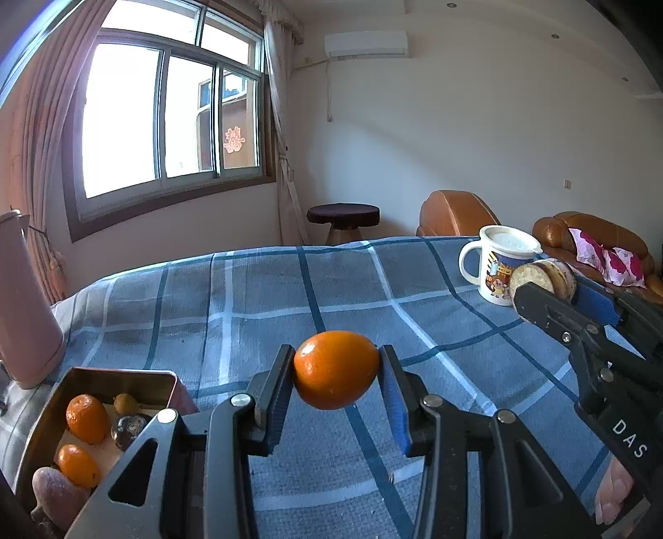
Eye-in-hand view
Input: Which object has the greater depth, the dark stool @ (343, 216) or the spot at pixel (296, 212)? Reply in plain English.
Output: The spot at pixel (296, 212), by depth.
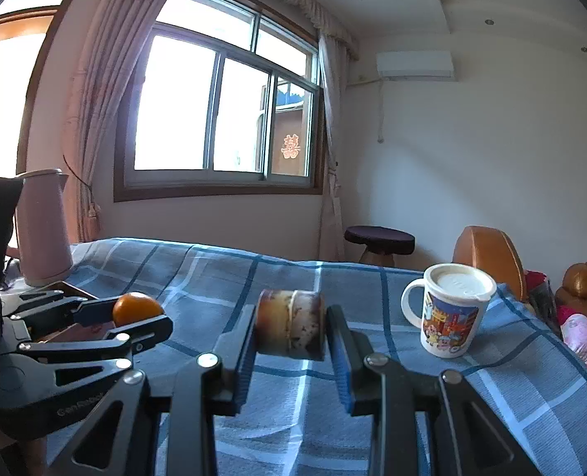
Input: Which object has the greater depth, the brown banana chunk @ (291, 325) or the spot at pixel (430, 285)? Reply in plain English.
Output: The spot at pixel (430, 285), by depth.
